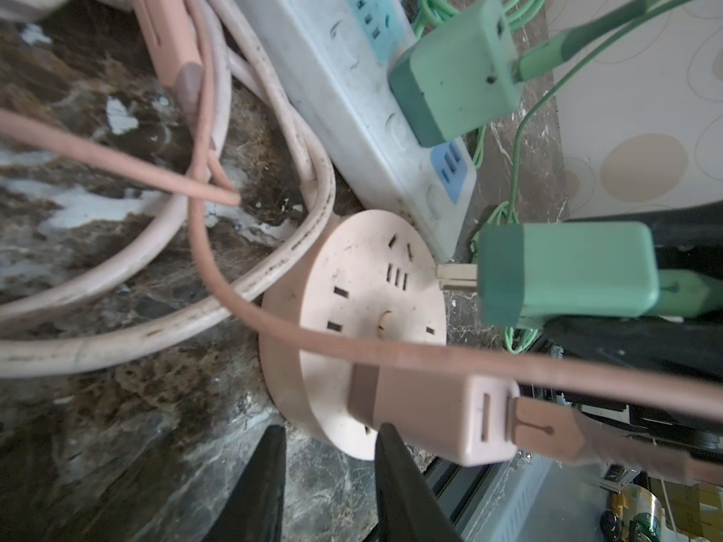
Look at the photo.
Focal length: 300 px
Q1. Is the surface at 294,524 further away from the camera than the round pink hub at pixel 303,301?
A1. yes

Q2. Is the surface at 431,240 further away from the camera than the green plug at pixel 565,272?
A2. yes

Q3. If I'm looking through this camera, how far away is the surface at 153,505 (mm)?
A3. That's 89 millimetres.

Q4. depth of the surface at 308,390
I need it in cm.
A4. 10.3 centimetres or so.

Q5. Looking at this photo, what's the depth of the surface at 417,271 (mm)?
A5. 153 millimetres from the camera.

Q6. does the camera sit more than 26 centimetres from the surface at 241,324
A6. no

